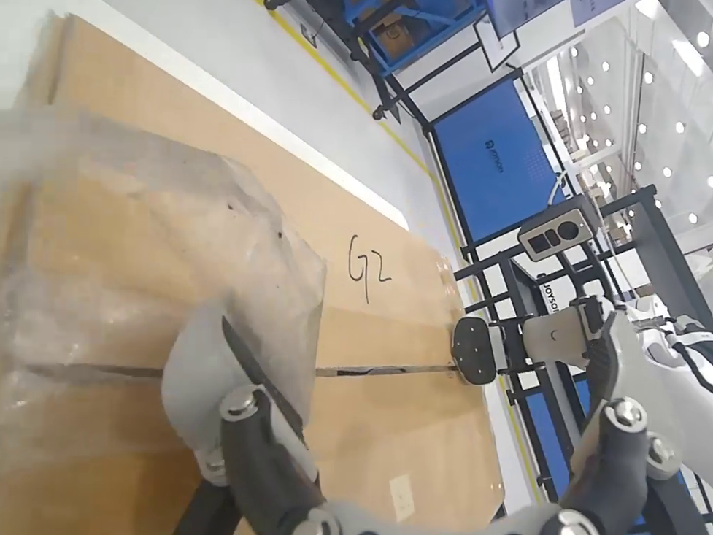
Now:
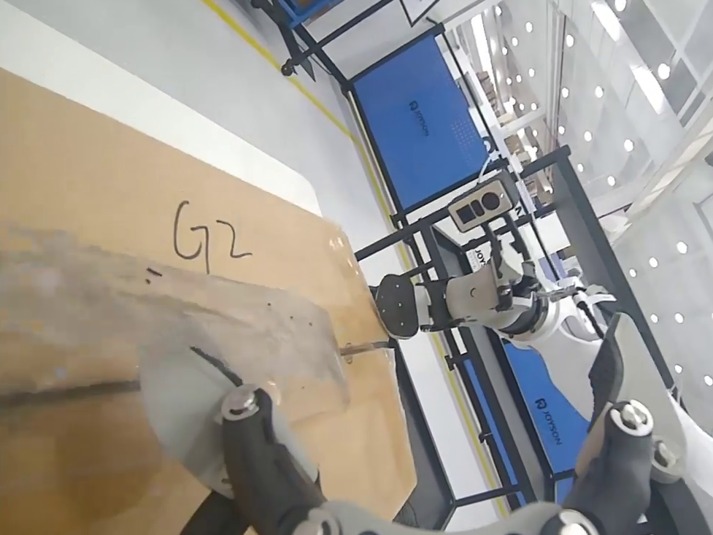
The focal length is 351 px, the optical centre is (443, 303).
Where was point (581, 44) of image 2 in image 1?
[660, 80]
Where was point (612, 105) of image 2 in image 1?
[695, 141]
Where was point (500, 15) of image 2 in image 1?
[576, 56]
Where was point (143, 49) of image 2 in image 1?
[261, 97]
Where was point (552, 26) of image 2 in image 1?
[629, 64]
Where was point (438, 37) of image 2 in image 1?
[516, 80]
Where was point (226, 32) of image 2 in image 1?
[329, 82]
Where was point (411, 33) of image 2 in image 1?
[490, 78]
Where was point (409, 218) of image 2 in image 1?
[480, 251]
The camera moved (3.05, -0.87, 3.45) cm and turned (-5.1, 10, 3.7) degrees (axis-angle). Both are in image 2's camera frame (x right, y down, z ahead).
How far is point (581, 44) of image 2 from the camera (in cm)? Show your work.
In image 1: (660, 80)
Lens distortion: too large to triangulate
Depth by eye ~ 435.3 cm
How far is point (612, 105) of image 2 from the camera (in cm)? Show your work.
In image 1: (695, 141)
Lens distortion: too large to triangulate
Depth by eye ~ 456.1 cm
